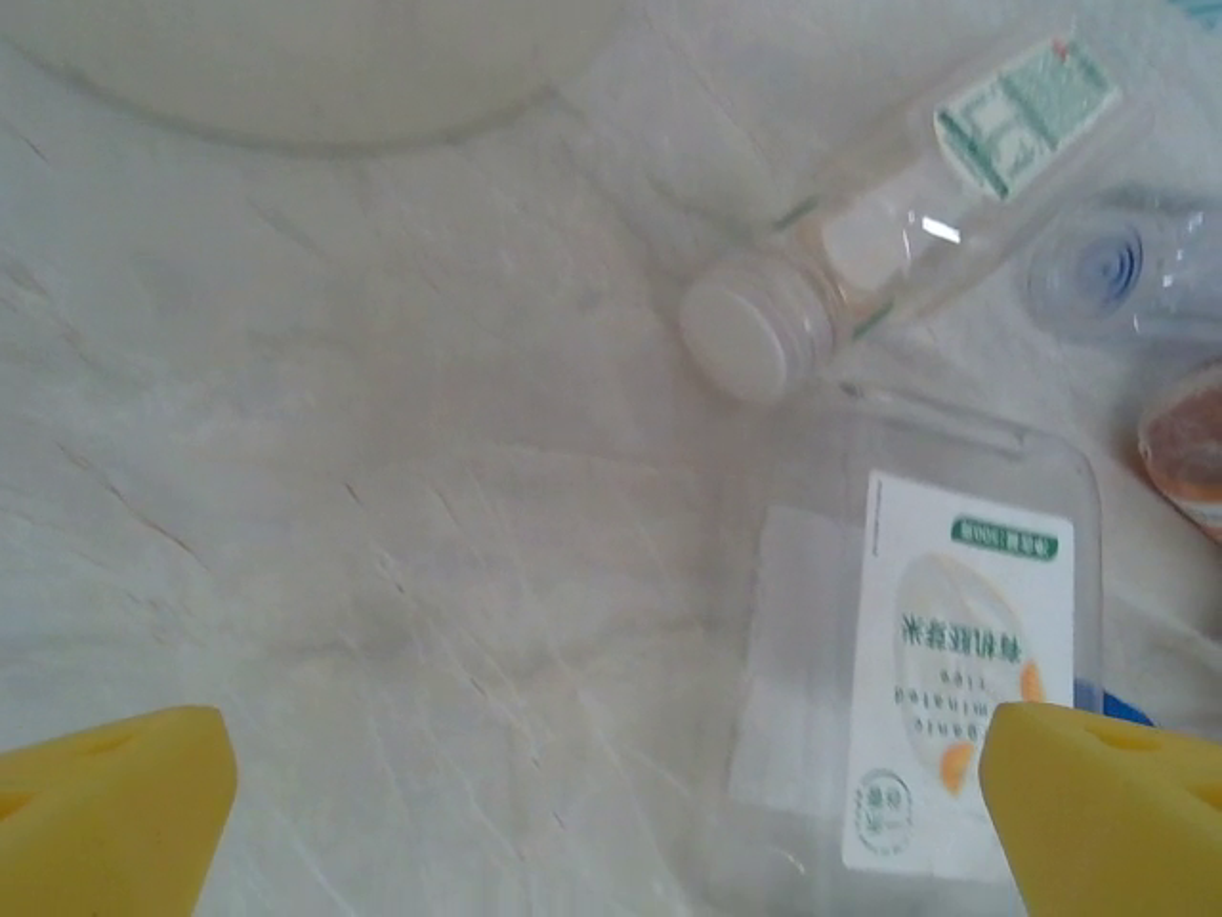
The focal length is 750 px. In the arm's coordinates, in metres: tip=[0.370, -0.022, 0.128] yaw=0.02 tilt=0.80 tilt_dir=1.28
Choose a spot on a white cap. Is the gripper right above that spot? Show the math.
White cap: at (764, 329)
Where the gripper would land: (476, 718)
Gap right in the image ≈ 0.061 m
Gap up in the image ≈ 0.093 m
Image right, in the arm's axes = (cos(yaw), sin(yaw)) = (cos(0.02), sin(0.02)) = (1.000, 0.020)
Image up, in the arm's axes = (-sin(yaw), cos(yaw)) = (-0.020, 1.000)
Move = gap right × image right + gap up × image up = 0.061 × (1.000, 0.020) + 0.093 × (-0.020, 1.000) = (0.059, 0.094) m
New position = tip + move = (0.370, -0.022) + (0.059, 0.094) = (0.429, 0.072) m
Distance to move = √(0.059² + 0.094²) = 0.111 m
Lined up (within 0.02 m)? 0.111 ≥ 0.02, so no
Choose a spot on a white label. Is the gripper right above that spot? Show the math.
White label: at (955, 707)
Where the gripper would land: (476, 718)
Gap right in the image ≈ 0.103 m
Gap up in the image ≈ 0.002 m
Image right, in the arm's axes = (cos(yaw), sin(yaw)) = (cos(0.02), sin(0.02)) = (1.000, 0.020)
Image up, in the arm's axes = (-sin(yaw), cos(yaw)) = (-0.020, 1.000)
Move = gap right × image right + gap up × image up = 0.103 × (1.000, 0.020) + 0.002 × (-0.020, 1.000) = (0.103, 0.004) m
New position = tip + move = (0.370, -0.022) + (0.103, 0.004) = (0.473, -0.018) m
Distance to move = √(0.103² + 0.004²) = 0.103 m
Lined up (within 0.02 m)? 0.103 ≥ 0.02, so no
